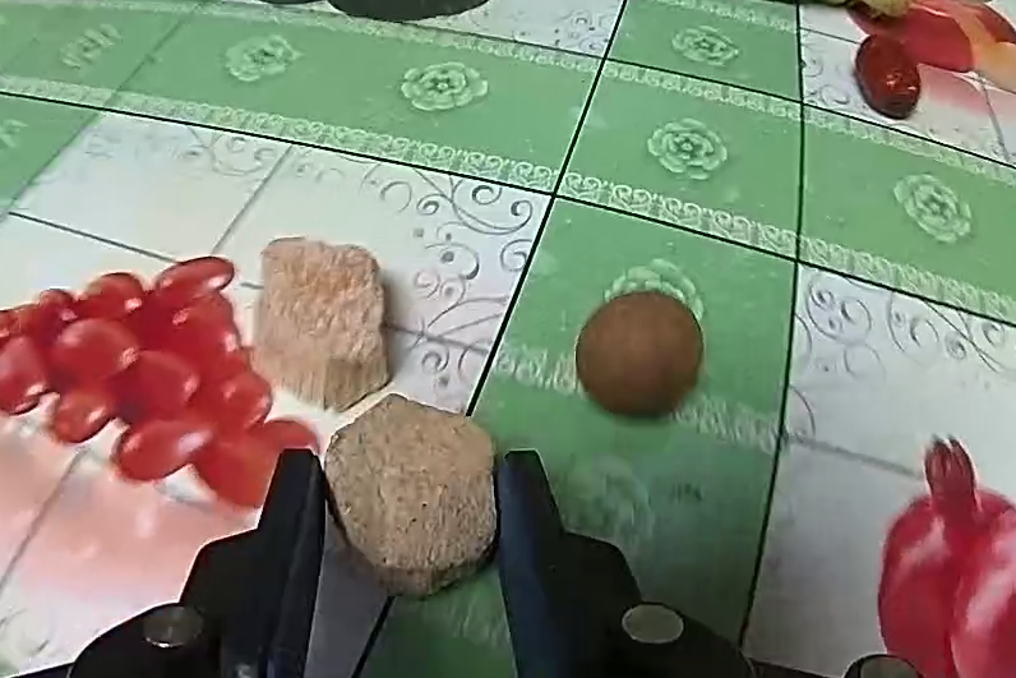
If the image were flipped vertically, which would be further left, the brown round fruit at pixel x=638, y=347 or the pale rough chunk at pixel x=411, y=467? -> The pale rough chunk
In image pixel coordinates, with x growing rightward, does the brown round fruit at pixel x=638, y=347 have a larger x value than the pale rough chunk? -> Yes
